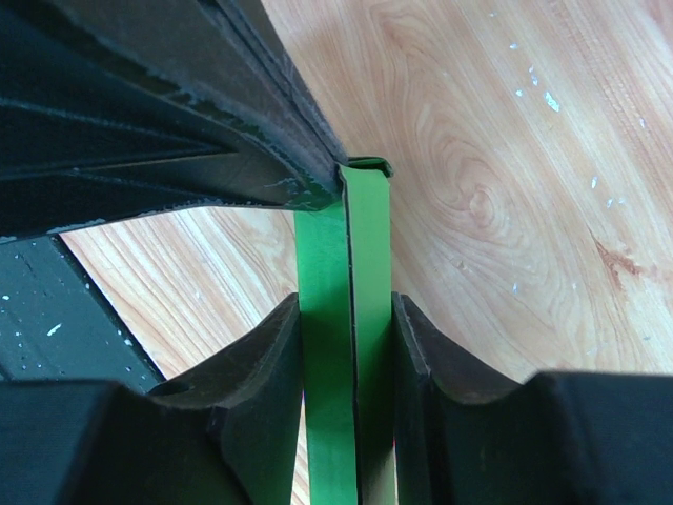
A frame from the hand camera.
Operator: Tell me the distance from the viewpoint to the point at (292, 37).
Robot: around 18.3 cm
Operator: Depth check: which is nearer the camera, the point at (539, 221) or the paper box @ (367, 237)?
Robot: the paper box @ (367, 237)
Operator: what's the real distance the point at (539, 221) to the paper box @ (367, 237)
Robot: around 10.5 cm
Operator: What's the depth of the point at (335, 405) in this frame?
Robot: around 12.5 cm
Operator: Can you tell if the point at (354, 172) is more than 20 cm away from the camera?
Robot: no
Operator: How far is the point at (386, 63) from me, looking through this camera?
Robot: around 18.2 cm
